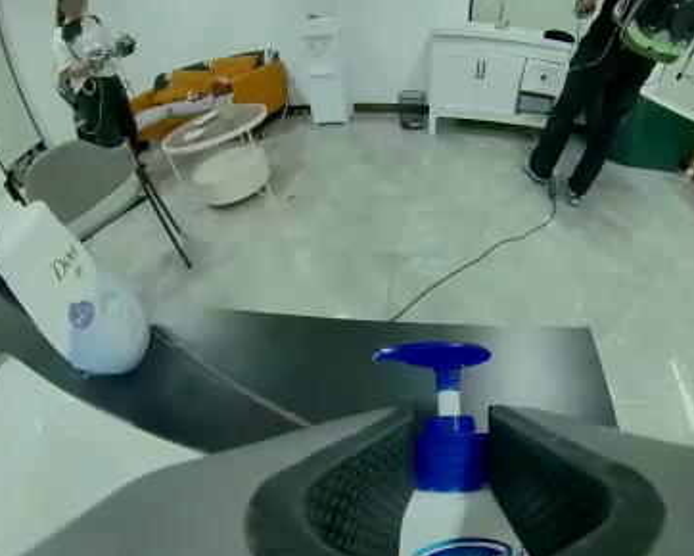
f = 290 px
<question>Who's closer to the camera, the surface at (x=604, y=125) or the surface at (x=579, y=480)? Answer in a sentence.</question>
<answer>Of the surface at (x=604, y=125) and the surface at (x=579, y=480), the camera is closer to the surface at (x=579, y=480).</answer>
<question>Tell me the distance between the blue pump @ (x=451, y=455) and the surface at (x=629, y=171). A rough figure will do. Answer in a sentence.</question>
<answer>A straight line from the blue pump @ (x=451, y=455) to the surface at (x=629, y=171) would be 272 centimeters long.</answer>
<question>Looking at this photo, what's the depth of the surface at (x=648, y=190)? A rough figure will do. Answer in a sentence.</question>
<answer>The photo places the surface at (x=648, y=190) at a depth of 131 centimeters.</answer>
